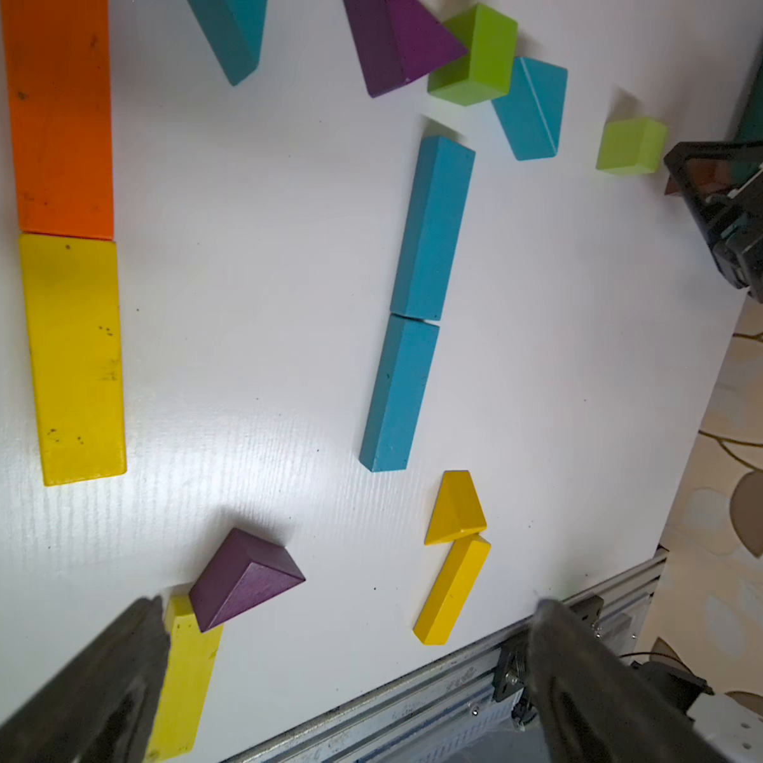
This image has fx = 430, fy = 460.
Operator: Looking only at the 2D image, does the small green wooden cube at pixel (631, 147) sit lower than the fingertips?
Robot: No.
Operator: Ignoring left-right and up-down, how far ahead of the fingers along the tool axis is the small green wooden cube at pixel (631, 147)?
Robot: About 27.2 centimetres.
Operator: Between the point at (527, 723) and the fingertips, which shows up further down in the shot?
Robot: The point at (527, 723).
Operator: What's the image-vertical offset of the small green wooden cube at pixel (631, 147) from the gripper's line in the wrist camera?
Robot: 9.0 centimetres up.
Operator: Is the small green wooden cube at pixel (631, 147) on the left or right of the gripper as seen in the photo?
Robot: Right.
